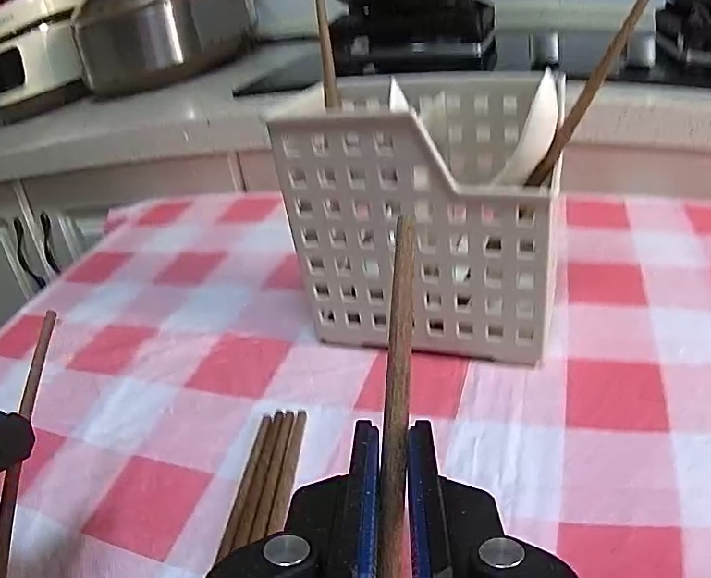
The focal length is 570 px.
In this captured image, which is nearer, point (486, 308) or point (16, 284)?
point (486, 308)

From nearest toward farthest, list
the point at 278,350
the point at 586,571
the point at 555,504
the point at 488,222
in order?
the point at 586,571 → the point at 555,504 → the point at 488,222 → the point at 278,350

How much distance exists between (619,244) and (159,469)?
366 mm

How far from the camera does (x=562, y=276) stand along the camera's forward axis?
0.388 meters

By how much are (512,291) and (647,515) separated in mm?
132

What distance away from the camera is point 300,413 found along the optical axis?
1.007 ft

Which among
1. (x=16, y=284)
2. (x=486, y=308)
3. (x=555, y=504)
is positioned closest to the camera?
(x=555, y=504)

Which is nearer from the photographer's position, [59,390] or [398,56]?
[59,390]

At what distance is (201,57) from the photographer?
843 millimetres

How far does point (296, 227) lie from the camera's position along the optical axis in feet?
1.048

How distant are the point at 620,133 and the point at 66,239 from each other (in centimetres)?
73.0

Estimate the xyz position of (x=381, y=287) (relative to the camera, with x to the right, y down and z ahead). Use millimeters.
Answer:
(14, -1, 319)

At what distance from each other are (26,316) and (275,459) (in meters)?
0.324

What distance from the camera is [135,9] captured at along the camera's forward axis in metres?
0.746

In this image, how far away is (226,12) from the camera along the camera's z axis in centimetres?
86.7

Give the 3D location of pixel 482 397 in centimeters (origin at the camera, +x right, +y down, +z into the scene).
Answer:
(6.8, 5.8, 29.9)

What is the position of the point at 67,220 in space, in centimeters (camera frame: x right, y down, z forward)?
(-41.3, -9.9, 74.3)

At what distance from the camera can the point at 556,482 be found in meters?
0.241

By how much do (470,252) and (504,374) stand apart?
7.5cm

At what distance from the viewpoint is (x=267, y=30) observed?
3.614 ft

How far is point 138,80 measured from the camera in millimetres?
815

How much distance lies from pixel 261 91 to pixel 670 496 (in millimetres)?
565

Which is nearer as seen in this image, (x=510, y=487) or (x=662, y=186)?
(x=510, y=487)
